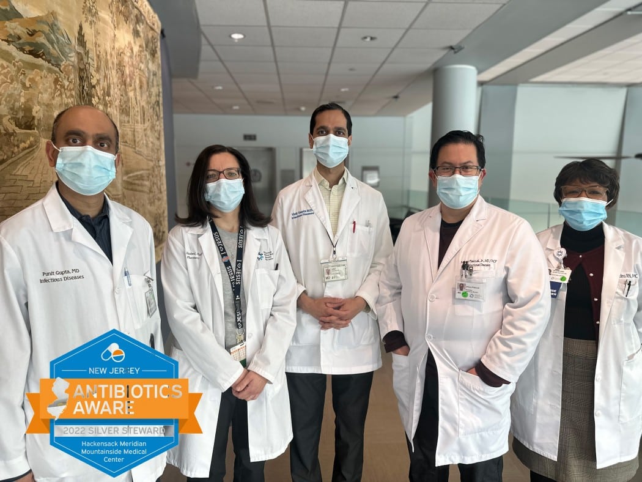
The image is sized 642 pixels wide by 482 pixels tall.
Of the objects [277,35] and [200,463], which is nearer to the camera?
[200,463]

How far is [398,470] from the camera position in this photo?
2.41 meters

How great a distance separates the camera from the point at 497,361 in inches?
61.1

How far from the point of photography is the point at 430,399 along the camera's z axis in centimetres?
174

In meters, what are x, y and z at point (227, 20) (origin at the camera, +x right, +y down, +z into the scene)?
(-0.96, -2.26, 4.20)

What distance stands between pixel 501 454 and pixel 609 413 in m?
0.46

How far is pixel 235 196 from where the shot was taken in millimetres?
1746

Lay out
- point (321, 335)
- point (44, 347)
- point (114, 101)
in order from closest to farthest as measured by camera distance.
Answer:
1. point (44, 347)
2. point (321, 335)
3. point (114, 101)

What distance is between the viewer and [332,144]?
1.95 m

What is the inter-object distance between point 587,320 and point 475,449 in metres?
0.69

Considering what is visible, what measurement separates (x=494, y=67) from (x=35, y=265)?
23.9 ft

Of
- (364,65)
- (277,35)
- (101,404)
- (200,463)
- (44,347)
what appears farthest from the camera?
(364,65)

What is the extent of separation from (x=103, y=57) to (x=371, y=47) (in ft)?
11.7

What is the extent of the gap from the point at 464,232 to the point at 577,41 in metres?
5.06

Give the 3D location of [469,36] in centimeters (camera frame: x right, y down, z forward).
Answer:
(170, -234, 469)

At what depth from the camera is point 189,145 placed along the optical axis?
10438mm

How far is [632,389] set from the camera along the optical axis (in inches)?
64.9

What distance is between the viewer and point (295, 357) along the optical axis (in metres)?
1.97

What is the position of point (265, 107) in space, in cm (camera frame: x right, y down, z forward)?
(-128, -305, 939)

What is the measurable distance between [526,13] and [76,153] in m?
4.50

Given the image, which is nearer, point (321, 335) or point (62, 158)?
point (62, 158)

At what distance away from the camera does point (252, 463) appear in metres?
1.77

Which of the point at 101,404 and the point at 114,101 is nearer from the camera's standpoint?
the point at 101,404
